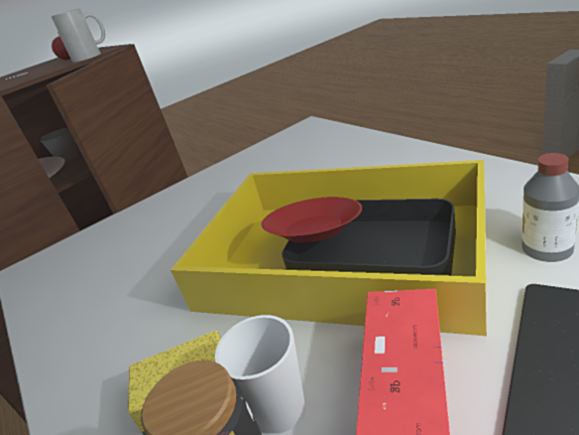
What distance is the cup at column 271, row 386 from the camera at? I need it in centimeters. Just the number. 39.4
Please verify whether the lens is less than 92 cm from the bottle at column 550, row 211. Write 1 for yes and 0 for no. 1
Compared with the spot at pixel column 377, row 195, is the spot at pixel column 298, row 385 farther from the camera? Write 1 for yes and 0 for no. 0
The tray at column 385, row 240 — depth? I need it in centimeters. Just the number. 64.5
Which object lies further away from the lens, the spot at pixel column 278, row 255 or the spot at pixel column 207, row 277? spot at pixel column 278, row 255
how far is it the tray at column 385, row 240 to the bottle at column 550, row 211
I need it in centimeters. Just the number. 21.7
